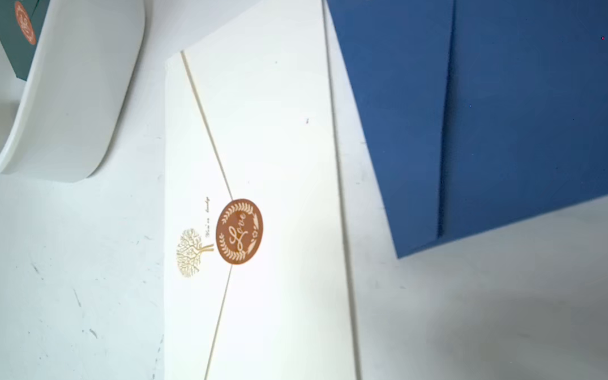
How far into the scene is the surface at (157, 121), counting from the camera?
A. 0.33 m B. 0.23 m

B. 0.23 m

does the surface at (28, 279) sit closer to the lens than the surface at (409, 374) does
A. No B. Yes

A. No

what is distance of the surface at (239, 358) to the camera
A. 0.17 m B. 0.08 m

A. 0.17 m

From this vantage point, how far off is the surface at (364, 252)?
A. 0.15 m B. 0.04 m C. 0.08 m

A. 0.15 m

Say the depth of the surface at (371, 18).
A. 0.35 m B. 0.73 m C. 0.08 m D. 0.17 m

D. 0.17 m

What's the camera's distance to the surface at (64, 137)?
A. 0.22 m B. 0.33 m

A. 0.22 m

